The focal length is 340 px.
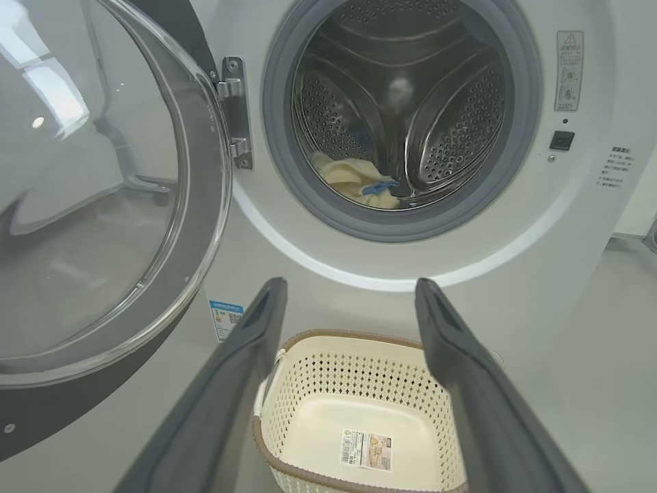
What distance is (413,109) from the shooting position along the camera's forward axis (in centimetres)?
57.6

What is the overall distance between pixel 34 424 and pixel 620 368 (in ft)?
3.037

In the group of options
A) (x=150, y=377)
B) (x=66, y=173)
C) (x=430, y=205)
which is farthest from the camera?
(x=150, y=377)

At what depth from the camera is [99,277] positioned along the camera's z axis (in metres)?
0.299

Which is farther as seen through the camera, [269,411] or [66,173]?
[269,411]

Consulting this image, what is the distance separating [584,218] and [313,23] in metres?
0.386

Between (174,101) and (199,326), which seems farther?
(199,326)

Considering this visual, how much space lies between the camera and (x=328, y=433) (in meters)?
0.538

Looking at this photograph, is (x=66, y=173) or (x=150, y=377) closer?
(x=66, y=173)

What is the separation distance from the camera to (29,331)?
0.810 feet

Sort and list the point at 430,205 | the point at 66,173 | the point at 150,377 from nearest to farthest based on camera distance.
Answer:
1. the point at 66,173
2. the point at 430,205
3. the point at 150,377

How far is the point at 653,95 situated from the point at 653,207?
0.922 metres

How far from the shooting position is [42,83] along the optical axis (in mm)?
214

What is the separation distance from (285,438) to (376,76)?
2.053 ft

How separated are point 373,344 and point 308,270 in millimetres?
161

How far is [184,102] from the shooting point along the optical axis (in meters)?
0.304

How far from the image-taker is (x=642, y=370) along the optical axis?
631 millimetres

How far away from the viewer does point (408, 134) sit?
59.7cm

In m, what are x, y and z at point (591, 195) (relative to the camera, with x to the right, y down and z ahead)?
(0.303, -0.059, 0.358)

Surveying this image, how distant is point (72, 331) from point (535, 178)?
49.4cm

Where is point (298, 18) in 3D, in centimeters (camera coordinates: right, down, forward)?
(-3.3, -24.9, 35.5)

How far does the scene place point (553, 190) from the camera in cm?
38.1

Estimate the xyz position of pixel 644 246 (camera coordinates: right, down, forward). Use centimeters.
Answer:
(108.6, 0.3, 104.8)
